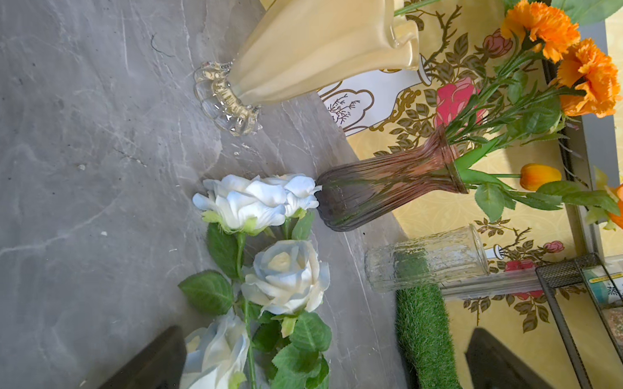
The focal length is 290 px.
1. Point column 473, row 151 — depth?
Maybe 391 millimeters.
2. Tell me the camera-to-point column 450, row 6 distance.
I'd say 477 millimeters.
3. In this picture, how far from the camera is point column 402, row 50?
I'd estimate 253 millimeters.
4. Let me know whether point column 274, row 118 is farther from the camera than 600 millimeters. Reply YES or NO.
NO.
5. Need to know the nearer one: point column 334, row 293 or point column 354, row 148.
Point column 334, row 293 sits closer.
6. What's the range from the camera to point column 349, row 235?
Depth: 534 millimeters.
